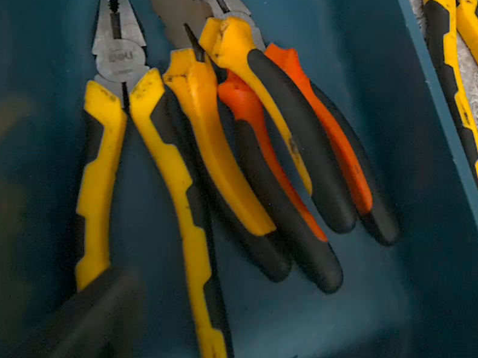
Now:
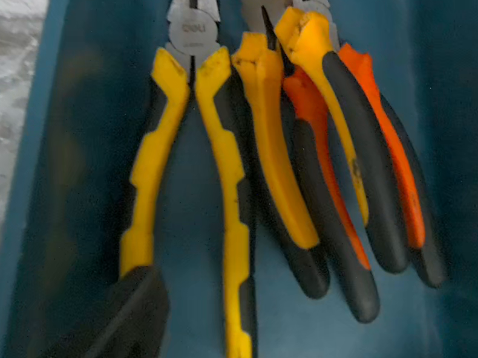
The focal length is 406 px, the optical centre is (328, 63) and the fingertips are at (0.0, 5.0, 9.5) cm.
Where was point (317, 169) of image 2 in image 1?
[262, 161]
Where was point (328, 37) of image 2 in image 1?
[251, 38]
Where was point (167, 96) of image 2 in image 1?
[103, 124]
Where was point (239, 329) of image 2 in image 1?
[210, 328]
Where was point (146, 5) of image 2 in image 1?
[69, 45]
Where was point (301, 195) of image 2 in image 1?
[250, 188]
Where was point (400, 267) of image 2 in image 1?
[348, 224]
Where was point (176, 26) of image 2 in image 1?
[103, 58]
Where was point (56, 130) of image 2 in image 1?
out of view
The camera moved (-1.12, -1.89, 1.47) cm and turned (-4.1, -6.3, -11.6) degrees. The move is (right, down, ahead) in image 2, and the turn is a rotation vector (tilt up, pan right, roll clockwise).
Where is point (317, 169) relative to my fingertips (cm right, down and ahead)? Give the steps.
Same point in image 1: (262, 161)
Lens distortion: small
Without the rotation = (262, 161) rotated by (4.1, 6.3, 11.6) degrees = (293, 119)
Disparity in y = 119 - 169 = -50 px
Pixels from centre = 119 - 63 = 56 px
Depth = (focal length * move down - pixels from centre * move ahead) / disparity = (406 * (-1.89) - 56 * 1.47) / (-50) = (-767.34 - 82.32) / (-50) = -849.66 / (-50) = 17.0 cm
Right of the camera: about -0.5 cm
Down from the camera: about 4.2 cm
Offset = (right, down, depth) - fingertips = (-0.5, 4.2, 17.0) - (0.0, 5.0, 9.5) = (-0.5, -0.8, 7.5) cm
Would closing now pinch that exact spot? no
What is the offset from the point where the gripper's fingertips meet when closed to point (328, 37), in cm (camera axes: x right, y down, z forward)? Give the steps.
Same point in image 1: (251, 38)
Lens distortion: small
Without the rotation = (251, 38) rotated by (4.1, 6.3, 11.6) degrees = (305, -1)
Disparity in y = -1 - 37 = -38 px
Pixels from centre = -1 - 63 = -64 px
Depth = (focal length * move down - pixels from centre * move ahead) / disparity = (406 * (-1.89) - (-64) * 1.47) / (-38) = (-767.34 - (-94.08)) / (-38) = -673.26 / (-38) = 17.7 cm
Right of the camera = (x - centre x) * depth / focal length = (328 - 328) * 17.7 / 406 = 0.0 cm
Down from the camera = (y - centre y) * depth / focal length = (37 - 63) * 17.7 / 406 = -1.1 cm
Offset = (right, down, depth) - fingertips = (0.0, -1.1, 17.7) - (0.0, 5.0, 9.5) = (0.0, -6.1, 8.2) cm
Would closing now pinch that exact spot? no
